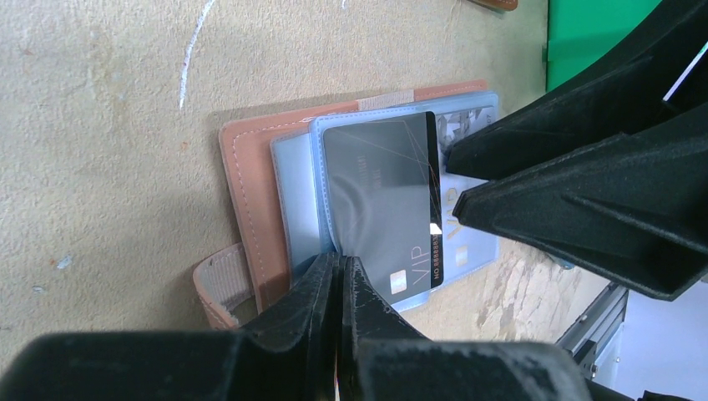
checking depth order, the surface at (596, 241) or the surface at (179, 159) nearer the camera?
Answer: surface at (179, 159)
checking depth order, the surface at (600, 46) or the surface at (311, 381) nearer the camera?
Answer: surface at (311, 381)
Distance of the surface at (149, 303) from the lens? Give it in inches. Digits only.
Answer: 4
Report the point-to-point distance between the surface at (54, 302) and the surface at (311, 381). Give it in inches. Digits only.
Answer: 3
